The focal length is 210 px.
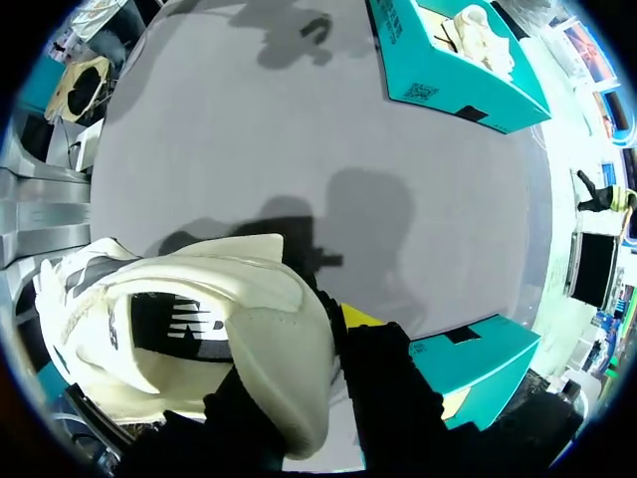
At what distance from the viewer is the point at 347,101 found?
27.0cm

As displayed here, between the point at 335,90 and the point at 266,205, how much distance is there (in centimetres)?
20.2

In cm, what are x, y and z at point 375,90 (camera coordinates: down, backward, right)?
(-21.8, -27.1, 8.2)

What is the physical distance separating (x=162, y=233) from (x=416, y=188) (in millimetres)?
396

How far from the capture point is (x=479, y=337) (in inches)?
10.17

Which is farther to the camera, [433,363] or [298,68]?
[298,68]

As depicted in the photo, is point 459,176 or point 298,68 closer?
point 298,68

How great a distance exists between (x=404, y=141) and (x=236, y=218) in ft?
0.873

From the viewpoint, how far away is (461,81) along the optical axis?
0.178 meters

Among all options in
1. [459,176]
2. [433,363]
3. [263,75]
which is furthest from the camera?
[459,176]

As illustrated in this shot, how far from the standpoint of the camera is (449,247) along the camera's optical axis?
294 millimetres

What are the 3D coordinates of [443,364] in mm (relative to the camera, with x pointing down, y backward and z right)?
(196, -220, 173)

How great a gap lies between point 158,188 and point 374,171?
0.335 metres

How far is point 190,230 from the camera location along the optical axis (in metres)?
0.267

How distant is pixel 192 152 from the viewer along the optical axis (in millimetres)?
259

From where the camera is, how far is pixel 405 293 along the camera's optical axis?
0.294 meters

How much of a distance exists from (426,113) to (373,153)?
13.0 centimetres

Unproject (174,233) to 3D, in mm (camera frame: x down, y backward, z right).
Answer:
(7, -265, -226)

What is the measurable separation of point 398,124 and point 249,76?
24.8 centimetres

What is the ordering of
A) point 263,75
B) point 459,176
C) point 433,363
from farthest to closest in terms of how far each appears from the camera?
point 459,176, point 263,75, point 433,363

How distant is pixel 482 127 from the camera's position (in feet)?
0.938

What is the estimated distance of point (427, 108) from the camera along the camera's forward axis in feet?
0.911
